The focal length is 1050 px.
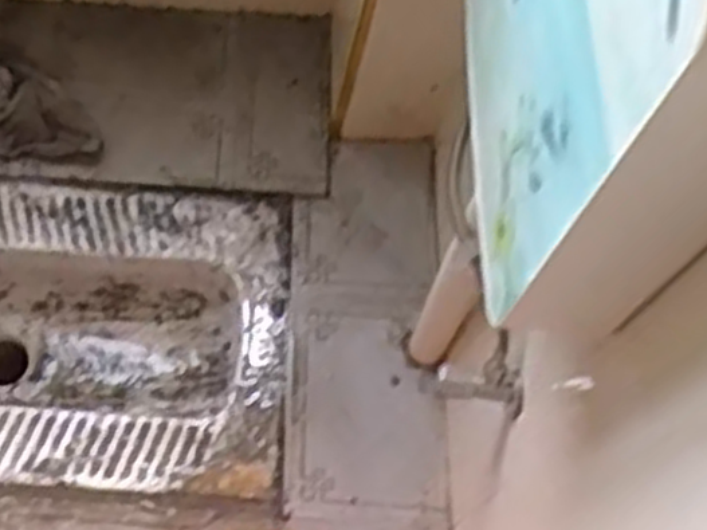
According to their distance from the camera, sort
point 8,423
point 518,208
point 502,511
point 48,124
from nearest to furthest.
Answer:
point 518,208 < point 502,511 < point 8,423 < point 48,124

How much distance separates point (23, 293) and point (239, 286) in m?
0.307

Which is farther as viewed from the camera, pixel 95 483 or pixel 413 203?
pixel 413 203

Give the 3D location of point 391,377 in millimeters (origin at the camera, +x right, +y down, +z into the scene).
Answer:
(45, 143, 1351)

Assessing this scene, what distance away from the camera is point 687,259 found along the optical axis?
0.726 metres

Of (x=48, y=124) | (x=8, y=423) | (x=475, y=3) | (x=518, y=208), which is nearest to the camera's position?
(x=518, y=208)

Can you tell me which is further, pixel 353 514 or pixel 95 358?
pixel 95 358

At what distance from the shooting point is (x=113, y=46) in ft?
4.976

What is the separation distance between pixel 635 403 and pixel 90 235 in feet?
2.646

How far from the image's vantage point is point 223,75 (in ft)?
4.996

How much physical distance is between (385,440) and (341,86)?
476 mm

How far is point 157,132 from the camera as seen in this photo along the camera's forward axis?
1464 millimetres

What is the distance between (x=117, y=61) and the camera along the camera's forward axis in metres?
1.501

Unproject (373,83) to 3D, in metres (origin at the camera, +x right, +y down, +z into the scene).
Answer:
(0.023, -0.232, 1.362)

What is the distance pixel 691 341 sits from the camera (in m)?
0.758

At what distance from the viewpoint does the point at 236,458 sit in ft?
4.187

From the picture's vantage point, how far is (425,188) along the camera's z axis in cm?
146.6

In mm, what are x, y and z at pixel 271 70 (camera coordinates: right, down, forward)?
(-122, -288, 1552)

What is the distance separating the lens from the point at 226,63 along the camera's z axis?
5.039 feet

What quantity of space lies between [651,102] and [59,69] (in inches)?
43.10

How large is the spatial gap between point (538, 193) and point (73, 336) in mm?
879

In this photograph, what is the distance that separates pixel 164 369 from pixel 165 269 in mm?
140

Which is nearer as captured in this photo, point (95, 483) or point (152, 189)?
point (95, 483)
